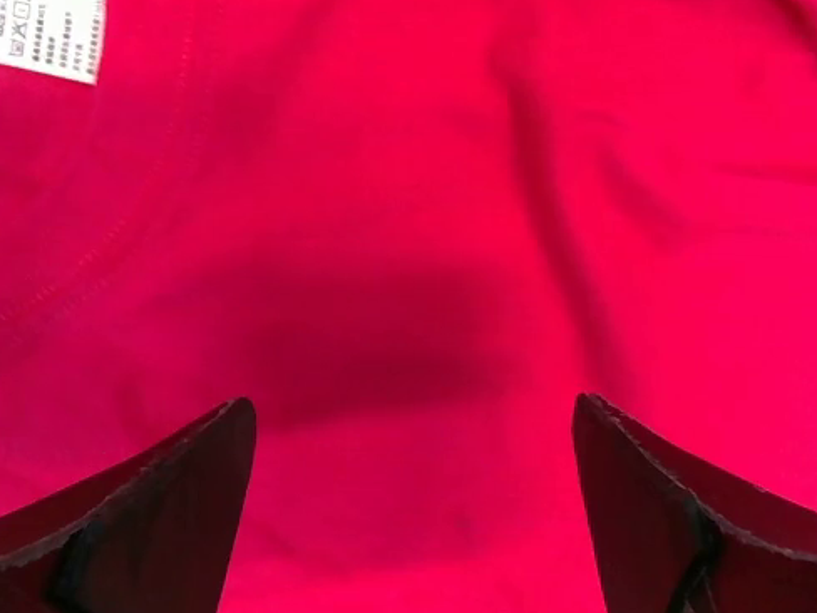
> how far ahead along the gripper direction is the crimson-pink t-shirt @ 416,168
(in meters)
0.051 meters
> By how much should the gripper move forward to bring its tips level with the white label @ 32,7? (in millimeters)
61 millimeters
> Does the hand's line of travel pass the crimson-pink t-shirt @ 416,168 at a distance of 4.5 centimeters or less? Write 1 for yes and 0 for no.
1
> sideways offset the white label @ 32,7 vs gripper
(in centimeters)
8.3 centimeters to the left
